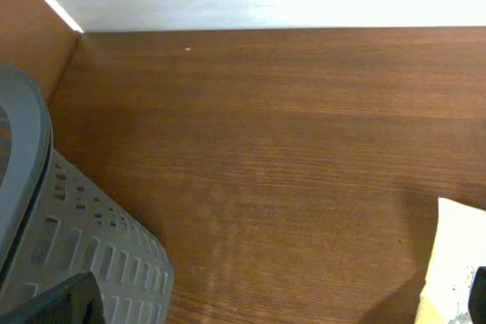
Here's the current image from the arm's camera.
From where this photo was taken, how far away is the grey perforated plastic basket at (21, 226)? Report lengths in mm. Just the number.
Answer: 177
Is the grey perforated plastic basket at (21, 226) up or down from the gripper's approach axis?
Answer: down
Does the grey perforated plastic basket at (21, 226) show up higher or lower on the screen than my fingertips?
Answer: higher
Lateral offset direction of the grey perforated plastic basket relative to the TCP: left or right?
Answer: left
